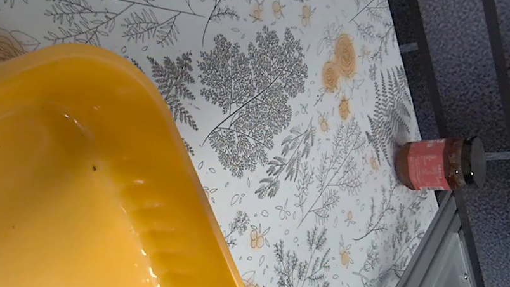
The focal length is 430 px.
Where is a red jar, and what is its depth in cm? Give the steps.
Position in the image: (438, 166)
Opposite edges: (438, 139), (442, 190)
Apparent span = sqrt((442 - 438)^2 + (190 - 139)^2) = 51 px
Physical span ≈ 5.6 cm
Distance = focal length * physical span / apparent span = 430 * 5.6 / 51 = 47.2 cm
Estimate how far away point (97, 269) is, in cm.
25.6
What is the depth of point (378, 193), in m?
0.50
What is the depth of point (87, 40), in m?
0.26
